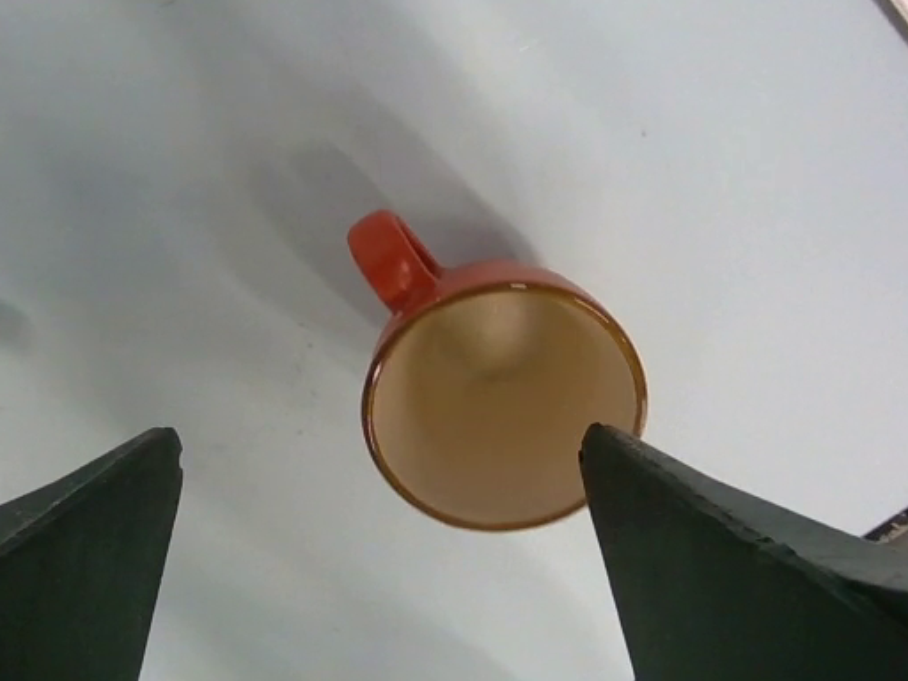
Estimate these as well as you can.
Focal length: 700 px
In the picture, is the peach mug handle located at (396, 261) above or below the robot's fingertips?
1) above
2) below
1
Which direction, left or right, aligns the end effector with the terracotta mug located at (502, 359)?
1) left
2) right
2
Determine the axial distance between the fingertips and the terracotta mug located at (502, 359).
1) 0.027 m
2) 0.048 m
2
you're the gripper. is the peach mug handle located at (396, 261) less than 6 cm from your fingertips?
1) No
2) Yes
2
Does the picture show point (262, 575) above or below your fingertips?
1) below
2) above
1
